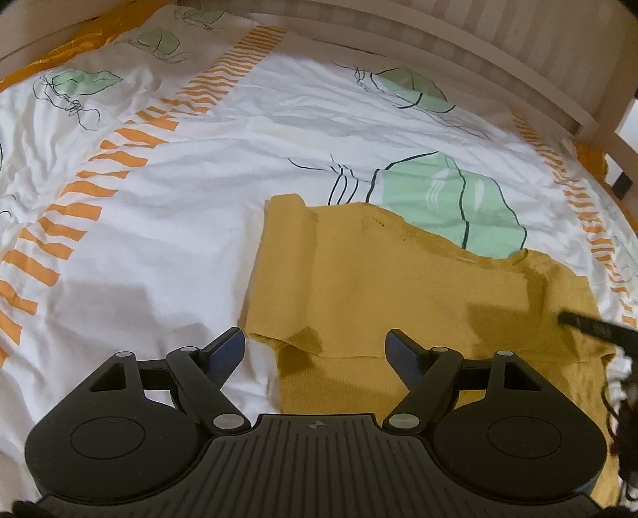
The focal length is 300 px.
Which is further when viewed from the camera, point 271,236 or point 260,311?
point 271,236

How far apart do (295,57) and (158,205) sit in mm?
587

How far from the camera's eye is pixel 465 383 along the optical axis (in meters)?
0.086

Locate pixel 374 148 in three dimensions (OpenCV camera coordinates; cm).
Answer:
(8.2, -16.3, 38.5)

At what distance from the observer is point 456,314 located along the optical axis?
240 mm

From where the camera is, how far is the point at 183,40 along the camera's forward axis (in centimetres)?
51.1

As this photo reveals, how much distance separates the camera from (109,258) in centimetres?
20.6

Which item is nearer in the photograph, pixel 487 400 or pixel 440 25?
pixel 487 400

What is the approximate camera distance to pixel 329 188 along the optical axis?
0.314 metres

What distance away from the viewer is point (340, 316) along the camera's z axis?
0.216 metres

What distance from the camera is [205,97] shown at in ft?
1.367

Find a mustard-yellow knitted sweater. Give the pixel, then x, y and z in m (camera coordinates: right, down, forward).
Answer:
(379, 279), at (0.054, 0.012, 0.248)

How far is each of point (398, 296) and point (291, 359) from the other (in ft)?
0.349

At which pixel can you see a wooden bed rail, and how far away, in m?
(479,60), 0.766 m

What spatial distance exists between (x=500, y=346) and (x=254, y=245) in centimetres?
23.8

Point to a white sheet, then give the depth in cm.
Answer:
(160, 199), 25.5 cm

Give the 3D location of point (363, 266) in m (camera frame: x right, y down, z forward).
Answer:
(0.042, 0.001, 0.254)

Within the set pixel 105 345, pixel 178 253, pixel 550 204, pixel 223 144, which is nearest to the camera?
pixel 105 345

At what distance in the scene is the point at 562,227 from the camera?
0.392 m

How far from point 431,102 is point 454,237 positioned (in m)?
0.476
